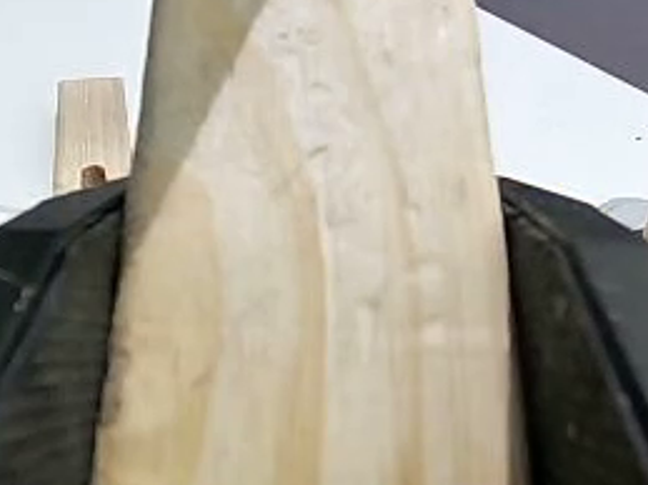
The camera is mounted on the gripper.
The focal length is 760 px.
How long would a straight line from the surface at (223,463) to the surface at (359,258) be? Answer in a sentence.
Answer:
Measured in 3D, the distance from the surface at (223,463) to the surface at (359,258) is 0.02 m.
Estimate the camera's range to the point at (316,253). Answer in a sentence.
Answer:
The camera sees the point at (316,253) at a depth of 0.08 m.
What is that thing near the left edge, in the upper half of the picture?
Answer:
It's a pale, upright piece that looks like wood, with a small brown spot near its bottom.
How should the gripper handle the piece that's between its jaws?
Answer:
Hold it firmly and evenly by its two sides so it doesn't twist or slip.
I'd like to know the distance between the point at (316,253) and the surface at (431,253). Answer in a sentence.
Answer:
The surface at (431,253) lies at a distance from the point at (316,253) of about 0.01 m.
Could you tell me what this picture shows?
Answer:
A close-up of a pale wooden piece between two dark gripper jaws, with a smaller wood-like piece at the left against a whitish background and a dark grey area at the top right.
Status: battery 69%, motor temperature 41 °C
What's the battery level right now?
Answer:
69%
